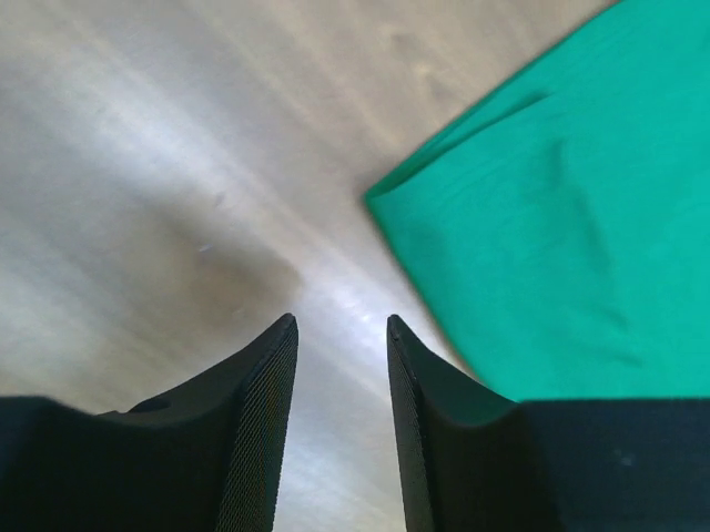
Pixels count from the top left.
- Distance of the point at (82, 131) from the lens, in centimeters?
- 15.1 centimeters
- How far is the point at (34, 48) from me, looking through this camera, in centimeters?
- 14.3 centimeters
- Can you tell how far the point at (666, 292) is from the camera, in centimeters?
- 29.3 centimeters
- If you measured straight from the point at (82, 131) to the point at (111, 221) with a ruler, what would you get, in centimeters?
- 3.2 centimeters
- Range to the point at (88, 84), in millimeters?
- 150 millimeters
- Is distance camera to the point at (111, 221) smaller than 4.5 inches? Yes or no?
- no
